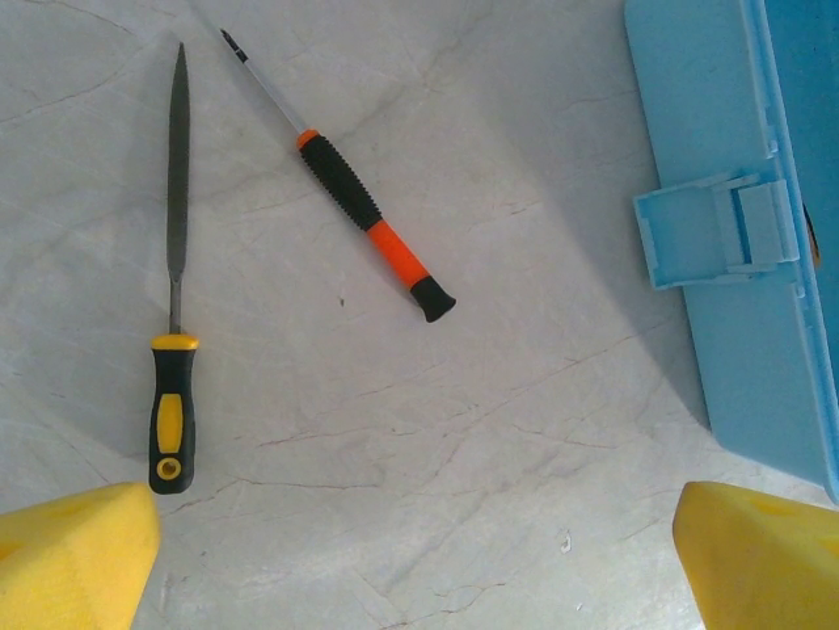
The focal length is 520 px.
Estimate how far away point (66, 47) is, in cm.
19.1
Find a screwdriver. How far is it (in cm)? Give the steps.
Pixel: (321, 156)
Edges: (220, 29), (444, 314)
Size in the image = √((444 − 220)² + (314 − 29)²) = 362 px
Actual size ≈ 14.6 cm
Depth = focal length × actual size / size in the image = 520 × 14.6 / 362 = 21.0 cm
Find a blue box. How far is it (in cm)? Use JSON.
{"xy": [738, 75], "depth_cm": 19.9}
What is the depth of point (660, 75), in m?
0.240
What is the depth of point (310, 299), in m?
0.219
